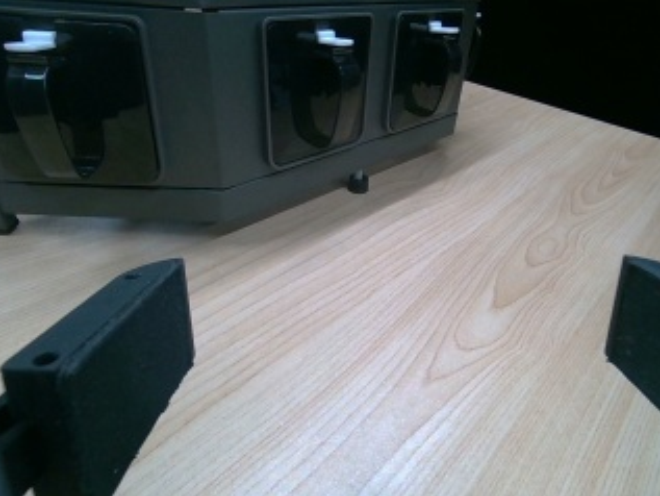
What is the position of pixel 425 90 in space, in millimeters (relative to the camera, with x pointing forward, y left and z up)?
(336, -72, 118)

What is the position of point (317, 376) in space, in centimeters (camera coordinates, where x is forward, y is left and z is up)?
(20.0, 0.5, -5.7)

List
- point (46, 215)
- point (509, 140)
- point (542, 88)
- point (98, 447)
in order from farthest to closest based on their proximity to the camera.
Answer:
point (542, 88)
point (509, 140)
point (46, 215)
point (98, 447)

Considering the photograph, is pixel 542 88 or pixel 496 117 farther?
pixel 542 88

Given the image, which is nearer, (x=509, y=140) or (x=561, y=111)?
(x=509, y=140)

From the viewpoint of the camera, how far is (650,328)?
83 millimetres

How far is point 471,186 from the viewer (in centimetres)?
37.8

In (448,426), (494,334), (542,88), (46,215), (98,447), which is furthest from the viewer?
(542,88)

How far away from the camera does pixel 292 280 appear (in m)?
0.26

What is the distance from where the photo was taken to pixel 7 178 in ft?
0.82

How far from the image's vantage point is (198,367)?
199 mm

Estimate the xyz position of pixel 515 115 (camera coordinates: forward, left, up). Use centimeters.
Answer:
(58.7, -24.6, 17.5)

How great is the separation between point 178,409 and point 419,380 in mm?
103

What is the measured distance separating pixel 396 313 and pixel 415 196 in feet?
0.46

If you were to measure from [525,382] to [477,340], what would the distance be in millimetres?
30

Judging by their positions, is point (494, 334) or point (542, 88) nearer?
point (494, 334)

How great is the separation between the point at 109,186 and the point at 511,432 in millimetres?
236

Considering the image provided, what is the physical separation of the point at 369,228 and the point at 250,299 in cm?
10.5

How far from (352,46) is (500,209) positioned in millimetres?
175

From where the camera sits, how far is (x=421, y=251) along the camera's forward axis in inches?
11.44

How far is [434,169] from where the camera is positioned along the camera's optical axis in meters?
0.40

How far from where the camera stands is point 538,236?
31.8 cm

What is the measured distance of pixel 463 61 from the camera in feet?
1.14
